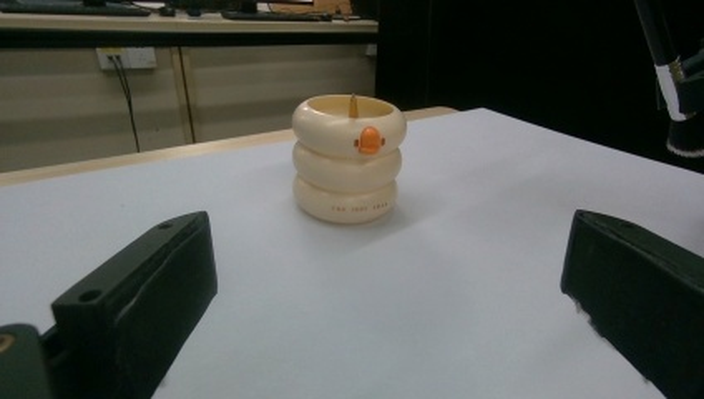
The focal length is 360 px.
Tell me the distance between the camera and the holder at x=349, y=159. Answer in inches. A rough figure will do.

12 in

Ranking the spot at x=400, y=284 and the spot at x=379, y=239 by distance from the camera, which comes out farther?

The spot at x=379, y=239

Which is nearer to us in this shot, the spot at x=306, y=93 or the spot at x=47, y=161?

The spot at x=47, y=161

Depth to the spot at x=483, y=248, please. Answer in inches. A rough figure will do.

12 in

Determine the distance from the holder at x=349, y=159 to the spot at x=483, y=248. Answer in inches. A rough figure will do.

6 in

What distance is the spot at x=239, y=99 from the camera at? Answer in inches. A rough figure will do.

61 in

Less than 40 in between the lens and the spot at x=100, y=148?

No

